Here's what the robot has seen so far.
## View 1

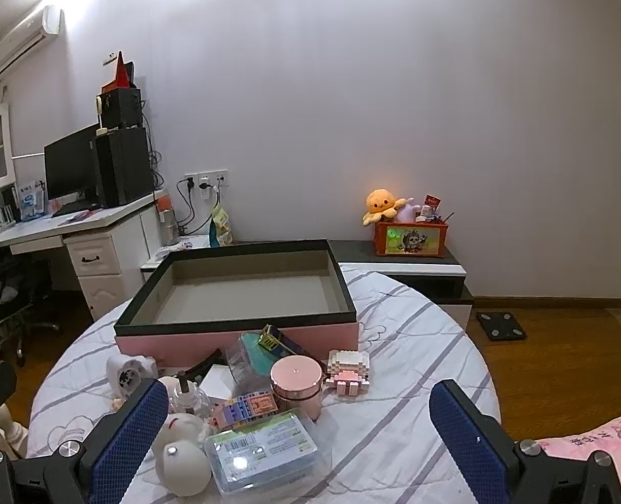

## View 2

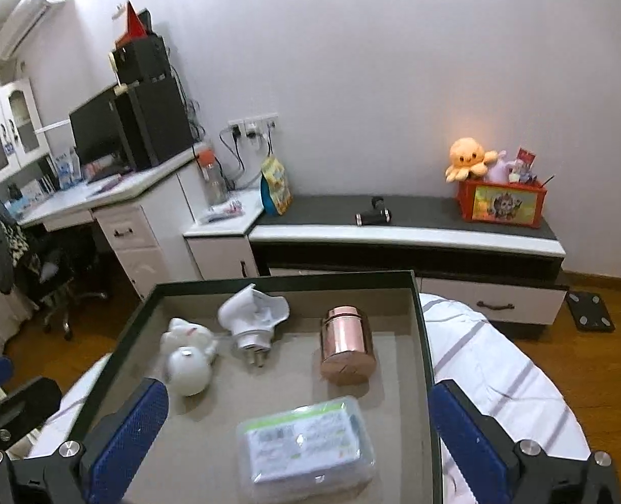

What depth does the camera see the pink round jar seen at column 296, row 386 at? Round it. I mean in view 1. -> Roughly 24 centimetres from the viewpoint.
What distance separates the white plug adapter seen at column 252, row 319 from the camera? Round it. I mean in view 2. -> Maybe 28 centimetres.
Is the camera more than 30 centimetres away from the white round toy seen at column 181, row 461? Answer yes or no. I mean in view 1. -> no
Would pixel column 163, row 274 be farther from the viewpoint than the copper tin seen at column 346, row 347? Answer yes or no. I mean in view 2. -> yes
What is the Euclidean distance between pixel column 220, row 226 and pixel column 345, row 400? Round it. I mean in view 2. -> Around 111 centimetres.
